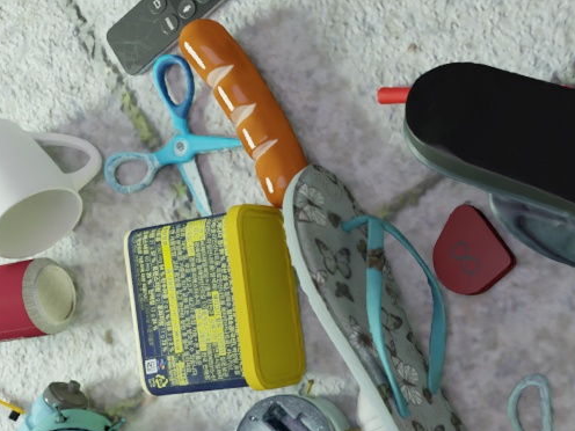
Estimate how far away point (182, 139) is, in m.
0.835
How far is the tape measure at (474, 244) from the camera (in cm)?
75.6
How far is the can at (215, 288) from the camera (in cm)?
80.0
